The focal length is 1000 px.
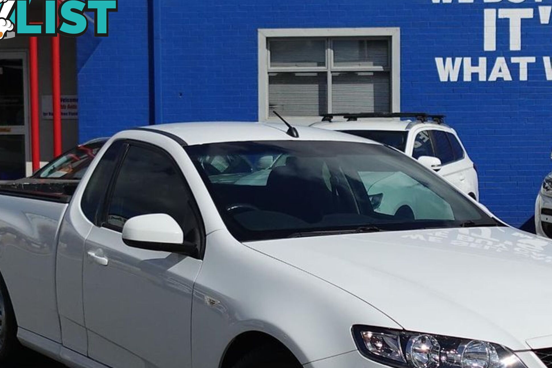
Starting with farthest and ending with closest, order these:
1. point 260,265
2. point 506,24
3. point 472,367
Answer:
1. point 506,24
2. point 260,265
3. point 472,367

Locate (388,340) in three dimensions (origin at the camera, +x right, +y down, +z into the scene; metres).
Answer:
(0.40, 0.56, 3.54)

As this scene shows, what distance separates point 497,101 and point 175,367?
11334 millimetres

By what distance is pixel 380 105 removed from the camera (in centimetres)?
1543

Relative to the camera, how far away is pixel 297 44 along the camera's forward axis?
15.5 meters

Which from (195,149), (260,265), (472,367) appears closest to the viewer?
(472,367)

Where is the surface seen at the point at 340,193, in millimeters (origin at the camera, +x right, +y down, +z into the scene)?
(323, 47, 5005)

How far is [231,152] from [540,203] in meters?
6.43

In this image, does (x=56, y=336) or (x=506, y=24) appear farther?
(x=506, y=24)

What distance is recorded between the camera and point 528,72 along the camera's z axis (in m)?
14.9

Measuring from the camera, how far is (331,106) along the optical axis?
15.6 metres

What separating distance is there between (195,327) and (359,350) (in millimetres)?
1028

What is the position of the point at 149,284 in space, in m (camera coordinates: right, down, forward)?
(-0.59, 0.47, 4.70)

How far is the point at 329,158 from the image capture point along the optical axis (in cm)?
521

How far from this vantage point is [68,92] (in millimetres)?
16192

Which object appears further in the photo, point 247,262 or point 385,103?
point 385,103

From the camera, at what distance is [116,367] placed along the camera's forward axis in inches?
199

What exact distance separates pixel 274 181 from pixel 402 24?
1067 cm

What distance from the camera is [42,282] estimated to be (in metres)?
5.85

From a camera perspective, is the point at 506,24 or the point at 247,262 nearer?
the point at 247,262

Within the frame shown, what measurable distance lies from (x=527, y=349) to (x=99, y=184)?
2898mm

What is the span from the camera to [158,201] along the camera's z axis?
16.5 ft

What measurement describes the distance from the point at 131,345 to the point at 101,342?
0.35 metres
